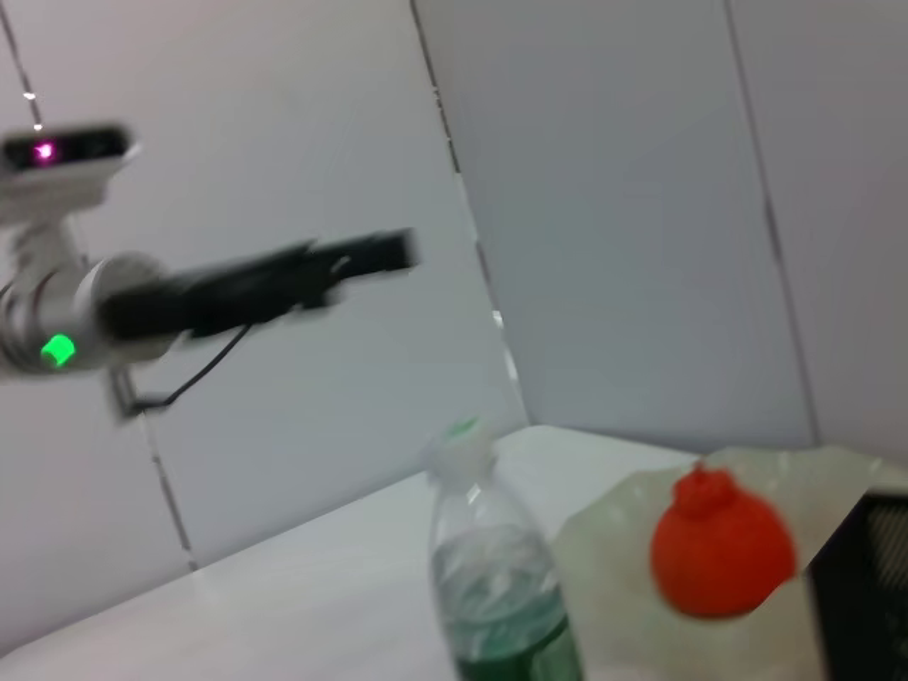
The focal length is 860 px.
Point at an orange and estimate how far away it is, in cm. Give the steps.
Pixel: (720, 548)
Endpoints: (660, 592), (766, 502)
Size in pixels = sqrt((766 - 660)^2 + (592 - 502)^2) = 139 px
True size ≈ 8.2 cm
Depth = focal length * true size / size in pixels = 860 * 8.2 / 139 = 50.7 cm
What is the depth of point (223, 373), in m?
0.865
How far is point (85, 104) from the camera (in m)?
0.795
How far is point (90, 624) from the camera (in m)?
0.784
